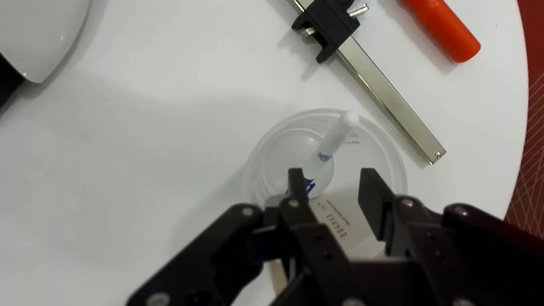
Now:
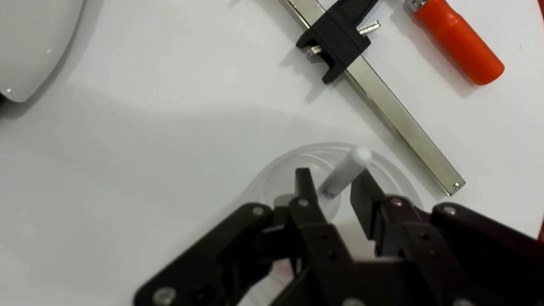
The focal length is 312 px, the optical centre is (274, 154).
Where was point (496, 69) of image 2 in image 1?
[473, 48]
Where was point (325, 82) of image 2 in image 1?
[319, 62]
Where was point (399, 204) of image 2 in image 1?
on the gripper
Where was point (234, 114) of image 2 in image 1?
[235, 92]
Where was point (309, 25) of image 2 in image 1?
[304, 8]
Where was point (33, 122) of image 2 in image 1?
[49, 102]
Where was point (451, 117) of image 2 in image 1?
[433, 92]
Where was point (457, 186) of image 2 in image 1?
[438, 155]
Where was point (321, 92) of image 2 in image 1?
[315, 71]
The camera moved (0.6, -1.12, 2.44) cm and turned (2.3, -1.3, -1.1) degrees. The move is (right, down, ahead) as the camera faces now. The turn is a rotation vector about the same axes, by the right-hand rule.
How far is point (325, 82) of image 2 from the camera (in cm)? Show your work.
Same point in image 1: (319, 62)
Lens distortion: small
Corrected for the turn = (319, 62) rotated by (-2.3, 1.3, 1.1) degrees = (327, 76)
Disparity in y = 76 - 82 = -6 px, too small to triangulate
Depth ≈ 25.2 cm
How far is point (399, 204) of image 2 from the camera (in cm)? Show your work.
Same point in image 1: it moves with the camera, so can't triangulate
Depth ≈ 12.5 cm
